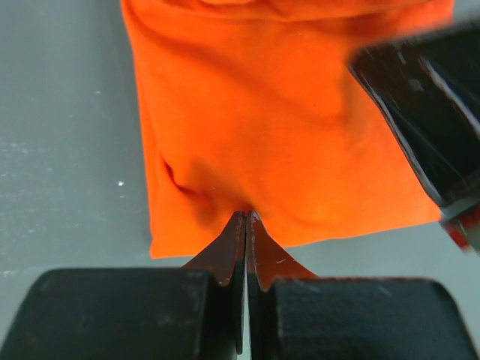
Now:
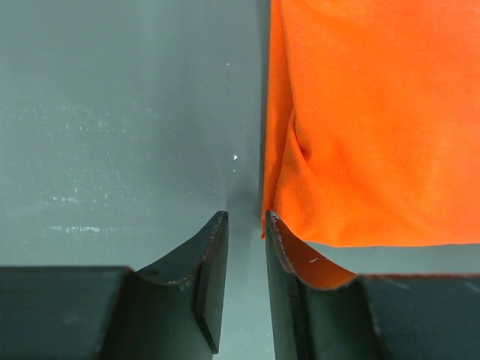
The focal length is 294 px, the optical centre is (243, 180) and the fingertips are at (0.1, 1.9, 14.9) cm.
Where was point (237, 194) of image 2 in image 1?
[127, 219]
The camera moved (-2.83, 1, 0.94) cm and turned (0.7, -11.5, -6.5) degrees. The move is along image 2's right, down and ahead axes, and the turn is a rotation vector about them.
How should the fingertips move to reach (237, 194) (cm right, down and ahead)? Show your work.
In image 1: (127, 219)
Lens distortion: small
Without the rotation = (127, 219) rotated by (-0.7, 11.5, 6.5) degrees = (187, 211)
Disparity in x = 187 − 237 = -50 px
Pixels from centre = 187 − 243 = -56 px
Depth = (focal length × move right − pixels from centre × move ahead) / disparity = (294 × (-2.83) − (-56) × 0.94) / (-50) = (-832.02 − (-52.64)) / (-50) = -779.38 / (-50) = 15.6 cm
Right of the camera = (x − centre x) × depth / focal length = (237 − 243) × 15.6 / 294 = -0.3 cm
Down from the camera = (y − centre y) × depth / focal length = (194 − 180) × 15.6 / 294 = 0.7 cm
Offset = (right, down, depth) − fingertips = (-0.3, 0.7, 15.6) − (0.1, 1.9, 14.9) = (-0.4, -1.2, 0.7) cm
Between the fingers? maybe
